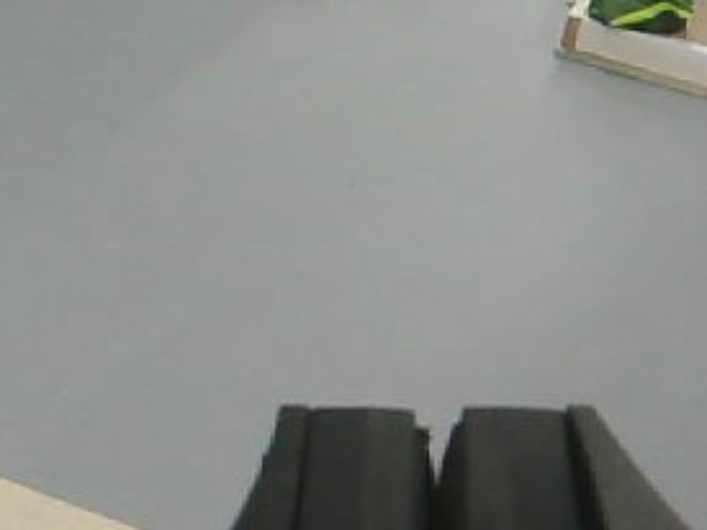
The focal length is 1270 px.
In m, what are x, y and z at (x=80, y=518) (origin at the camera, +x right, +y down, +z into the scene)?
(-0.286, 0.266, 1.401)

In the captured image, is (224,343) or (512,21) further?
(512,21)

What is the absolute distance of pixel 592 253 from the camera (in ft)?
6.552

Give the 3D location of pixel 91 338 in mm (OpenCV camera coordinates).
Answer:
(-331, 92, 1662)

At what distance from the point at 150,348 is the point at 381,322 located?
1.049 feet

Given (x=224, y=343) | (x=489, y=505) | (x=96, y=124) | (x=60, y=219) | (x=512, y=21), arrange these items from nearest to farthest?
(x=489, y=505) < (x=224, y=343) < (x=60, y=219) < (x=96, y=124) < (x=512, y=21)

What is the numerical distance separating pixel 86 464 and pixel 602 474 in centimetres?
143.2

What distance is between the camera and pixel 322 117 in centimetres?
222.4

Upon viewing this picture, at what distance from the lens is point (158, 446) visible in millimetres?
1521

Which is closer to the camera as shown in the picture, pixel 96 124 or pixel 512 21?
pixel 96 124

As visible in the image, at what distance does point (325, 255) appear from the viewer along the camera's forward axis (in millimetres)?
1885

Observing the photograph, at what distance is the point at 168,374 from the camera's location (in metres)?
1.623

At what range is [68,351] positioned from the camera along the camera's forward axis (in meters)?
1.633

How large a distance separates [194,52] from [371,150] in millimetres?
438

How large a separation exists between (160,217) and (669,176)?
91.3 centimetres

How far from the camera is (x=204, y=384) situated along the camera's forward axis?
1619 millimetres

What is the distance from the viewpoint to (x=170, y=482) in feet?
4.841

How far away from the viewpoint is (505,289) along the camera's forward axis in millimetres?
1879

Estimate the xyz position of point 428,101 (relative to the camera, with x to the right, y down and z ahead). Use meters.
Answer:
(0.139, -0.302, 2.337)

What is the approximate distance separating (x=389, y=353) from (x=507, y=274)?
0.285m

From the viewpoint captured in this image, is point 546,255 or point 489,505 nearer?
point 489,505

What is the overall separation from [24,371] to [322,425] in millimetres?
1538

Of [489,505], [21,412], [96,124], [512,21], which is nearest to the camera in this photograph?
[489,505]
